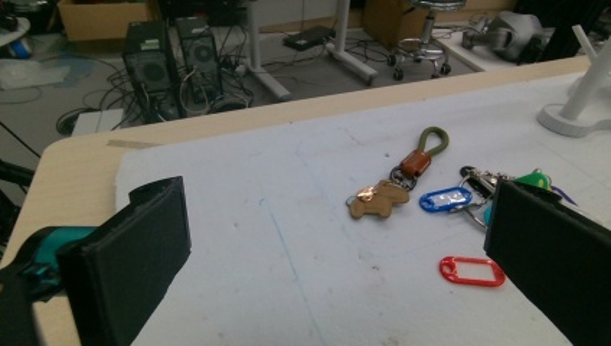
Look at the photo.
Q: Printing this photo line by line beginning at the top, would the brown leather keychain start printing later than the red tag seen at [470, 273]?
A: No
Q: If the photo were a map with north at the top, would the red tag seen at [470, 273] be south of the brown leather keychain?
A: Yes
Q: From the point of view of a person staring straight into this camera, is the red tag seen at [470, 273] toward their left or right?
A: Left
